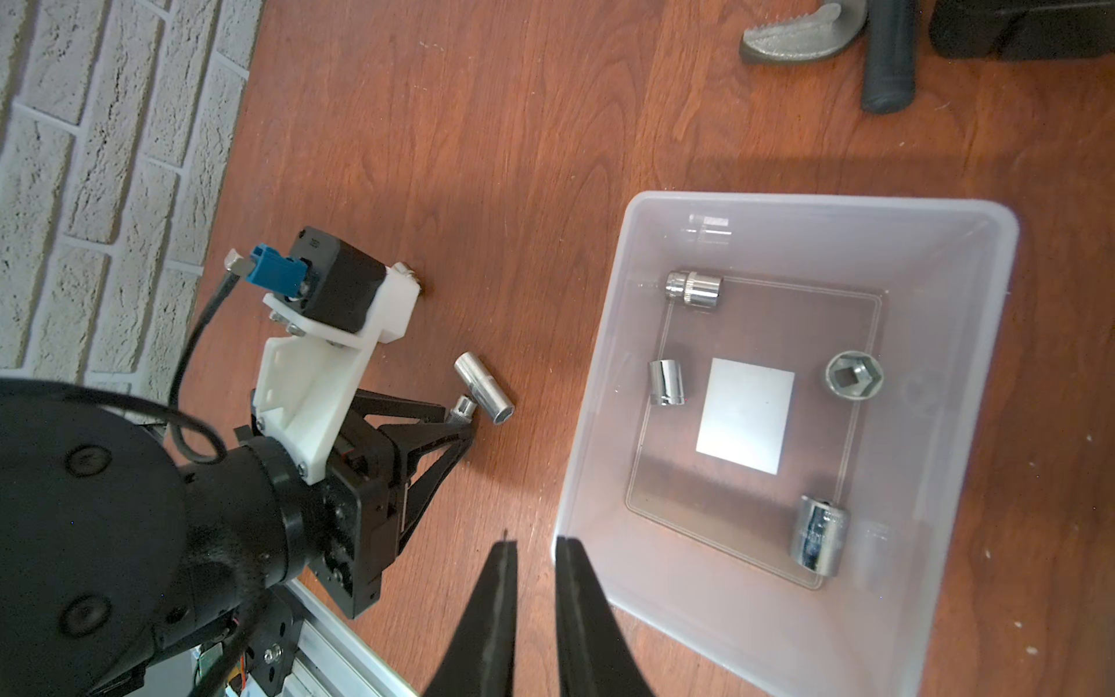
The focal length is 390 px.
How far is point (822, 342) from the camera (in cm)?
17.9
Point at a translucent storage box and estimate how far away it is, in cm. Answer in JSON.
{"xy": [880, 277], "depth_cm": 16.0}
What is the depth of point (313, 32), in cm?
45.2
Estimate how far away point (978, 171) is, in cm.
16.4
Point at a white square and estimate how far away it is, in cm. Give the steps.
Location: (741, 434)
Edges: (736, 462), (754, 365)
Size in the image = sqrt((754 - 736)^2 + (462 - 365)^2) = 99 px
Real size ≈ 4.5 cm
Depth = focal length * real size / size in the image = 390 * 4.5 / 99 = 17.7 cm
